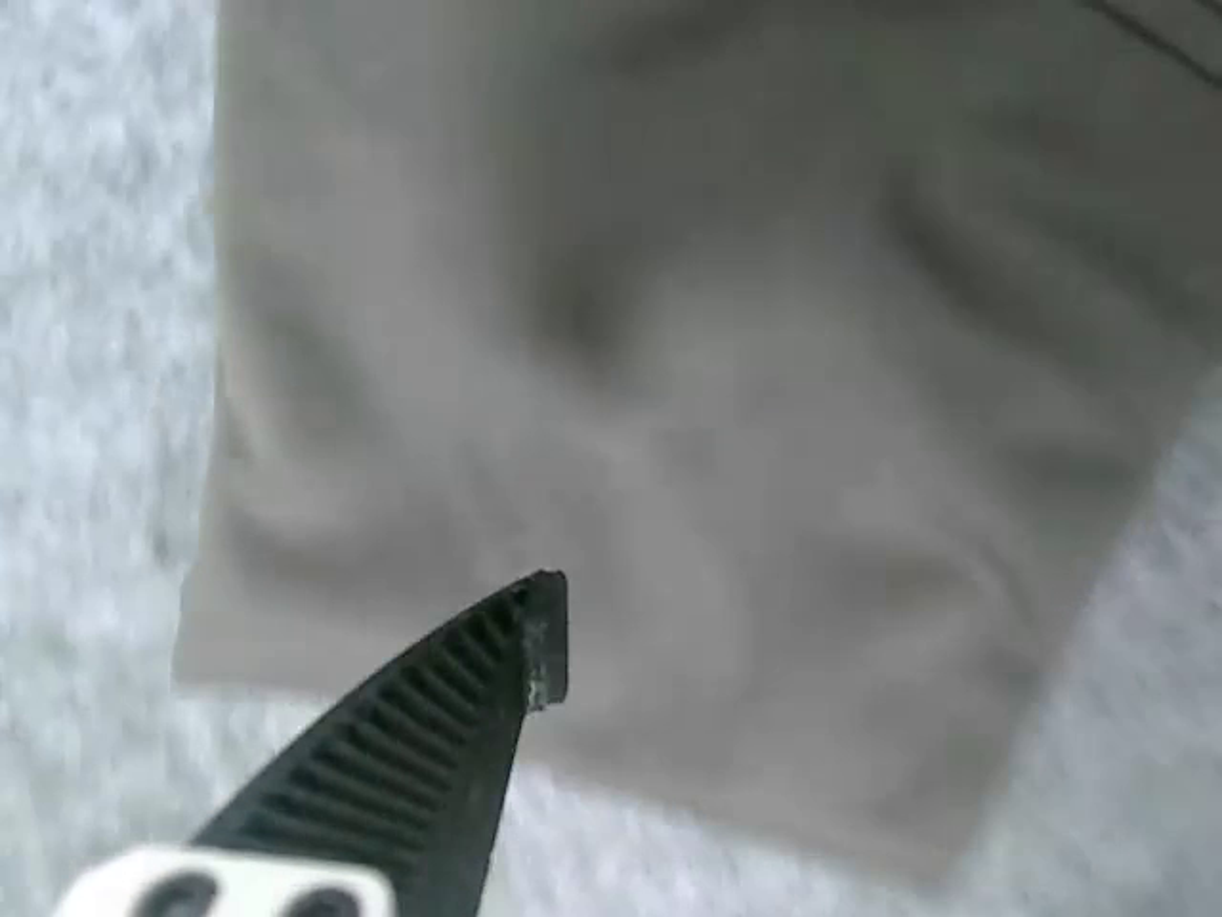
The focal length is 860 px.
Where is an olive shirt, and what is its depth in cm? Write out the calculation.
Pixel: (726, 384)
Edges: (218, 389), (1161, 451)
Size in the image = √((1161 − 218)² + (451 − 389)²) = 945 px
Physical size ≈ 18.3 cm
Distance = focal length × physical size ÷ size in the image = 860 × 18.3 ÷ 945 = 16.7 cm
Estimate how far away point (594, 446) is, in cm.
17.1
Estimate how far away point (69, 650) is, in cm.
20.2
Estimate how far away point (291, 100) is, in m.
0.15
